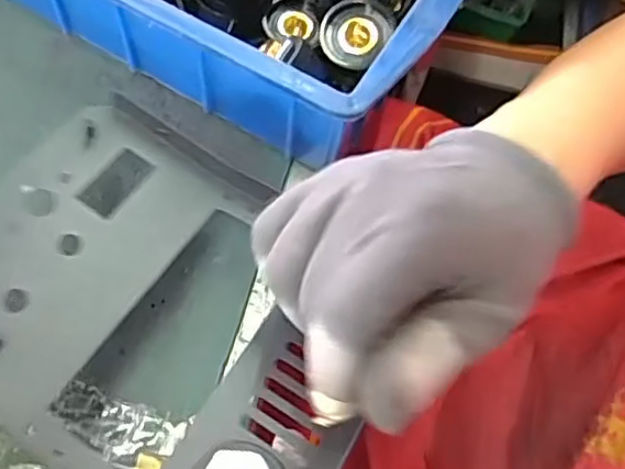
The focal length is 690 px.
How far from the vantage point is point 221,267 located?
35.3 cm

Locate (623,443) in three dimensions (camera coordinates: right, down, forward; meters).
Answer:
(0.133, 0.089, 0.349)

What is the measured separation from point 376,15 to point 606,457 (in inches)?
9.11

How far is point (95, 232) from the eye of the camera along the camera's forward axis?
304mm

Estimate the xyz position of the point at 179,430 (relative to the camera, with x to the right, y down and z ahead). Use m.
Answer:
(-0.063, 0.089, 0.325)

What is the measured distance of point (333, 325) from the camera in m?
0.21

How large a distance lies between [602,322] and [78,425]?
0.36 meters

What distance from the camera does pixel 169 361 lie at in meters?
0.34

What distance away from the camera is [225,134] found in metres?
0.38

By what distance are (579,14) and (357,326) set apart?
117.1cm

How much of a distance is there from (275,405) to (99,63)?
0.23 m

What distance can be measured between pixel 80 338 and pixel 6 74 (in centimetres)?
19.5

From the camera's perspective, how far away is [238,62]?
309 millimetres

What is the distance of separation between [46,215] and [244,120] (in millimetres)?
126

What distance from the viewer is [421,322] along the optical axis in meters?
0.23

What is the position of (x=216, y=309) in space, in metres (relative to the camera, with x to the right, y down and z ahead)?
(-0.050, 0.036, 0.348)

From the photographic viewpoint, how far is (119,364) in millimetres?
332

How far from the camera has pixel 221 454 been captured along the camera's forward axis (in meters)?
0.25
